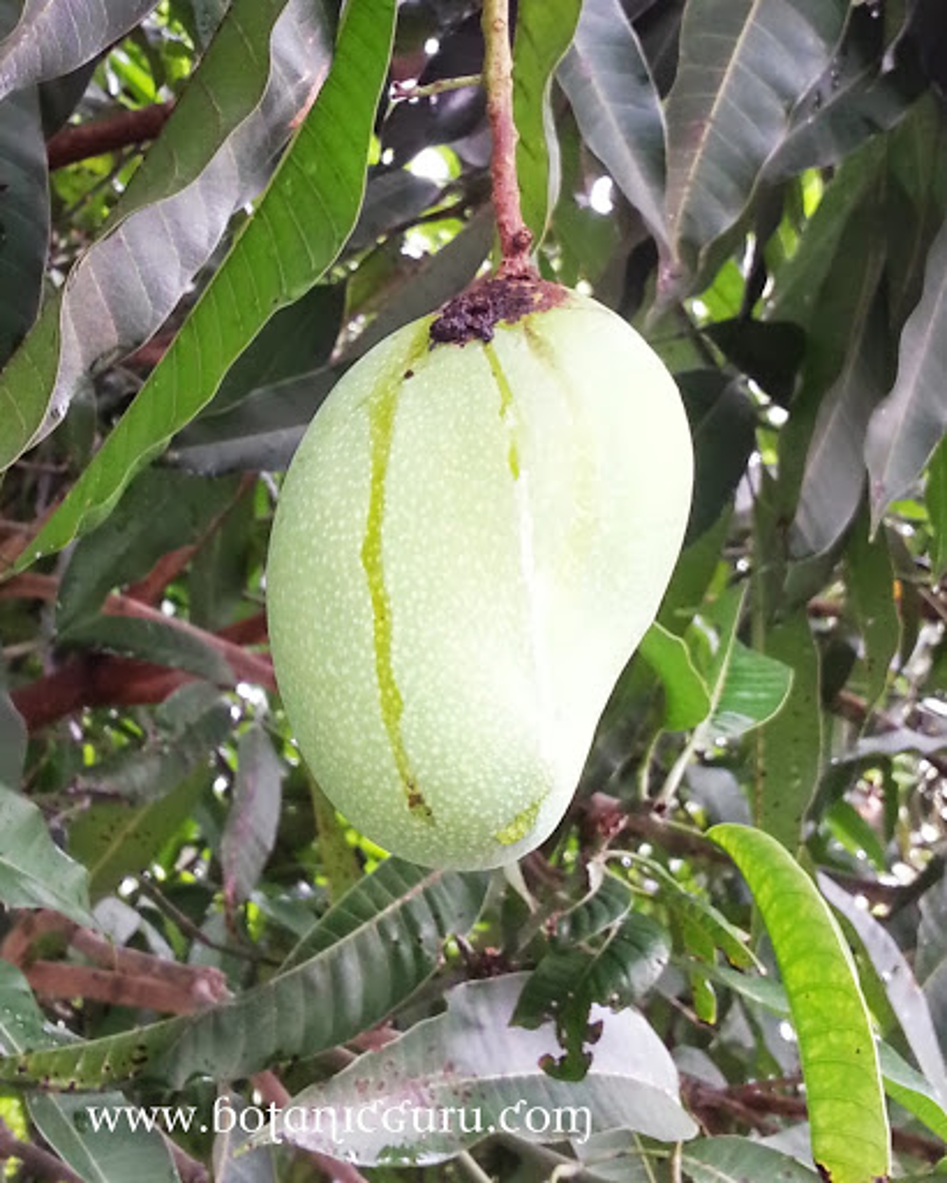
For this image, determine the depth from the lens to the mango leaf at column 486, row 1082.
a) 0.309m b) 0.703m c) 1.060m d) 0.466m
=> d)
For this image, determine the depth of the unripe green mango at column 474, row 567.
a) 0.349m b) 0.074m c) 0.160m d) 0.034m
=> a)
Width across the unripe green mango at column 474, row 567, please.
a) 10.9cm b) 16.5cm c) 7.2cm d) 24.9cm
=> c)
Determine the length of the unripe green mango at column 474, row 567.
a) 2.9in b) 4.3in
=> b)
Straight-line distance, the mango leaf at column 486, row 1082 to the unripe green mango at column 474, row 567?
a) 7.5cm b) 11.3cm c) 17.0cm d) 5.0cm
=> c)
